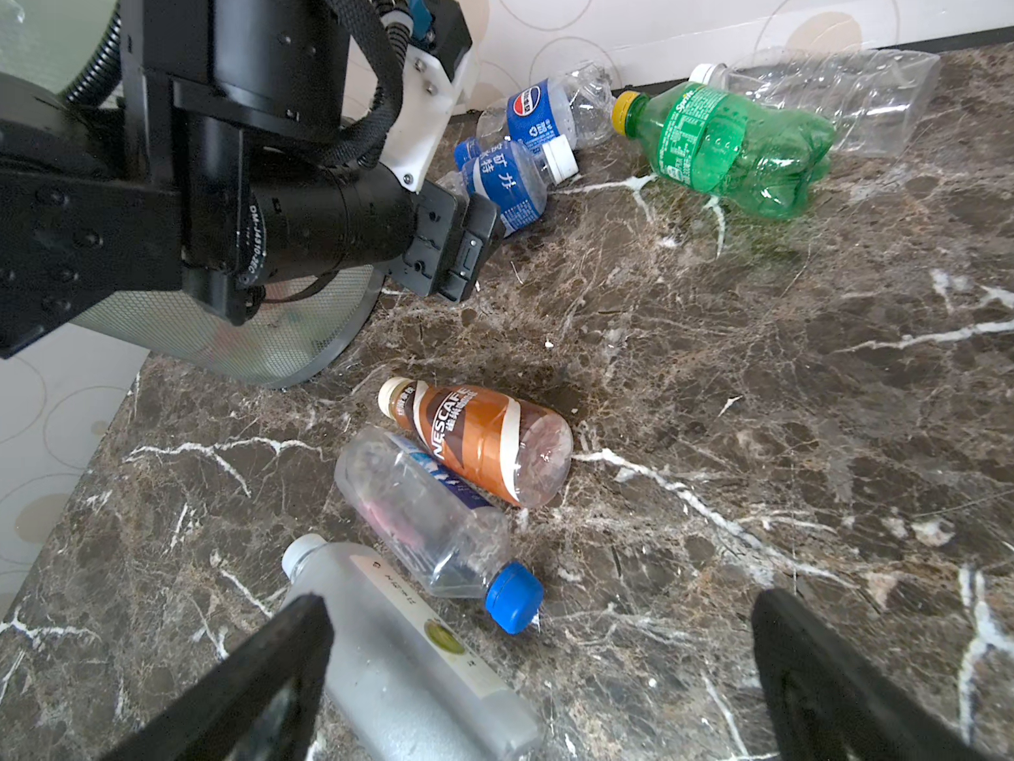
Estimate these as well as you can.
To bring the green bottle at pixel <739, 150> horizontally closer to the blue-capped bottle at pixel <439, 525>, is moving it leftward in the image the wrong way?
a. no
b. yes
a
In this frame rotated by 180 degrees, is the green bottle at pixel <739, 150> to the right or left of the blue-capped bottle at pixel <439, 525>?
a. right
b. left
b
With y measured upward from the image's bottom edge, which of the blue-capped bottle at pixel <439, 525> or the green bottle at pixel <739, 150> comes first when sorting by y descending?
a. the blue-capped bottle
b. the green bottle
b
If y counts upward from the bottom of the image, does min(y of the green bottle at pixel <739, 150>, y of the blue-capped bottle at pixel <439, 525>) equal the y of the green bottle at pixel <739, 150>?
a. no
b. yes
a
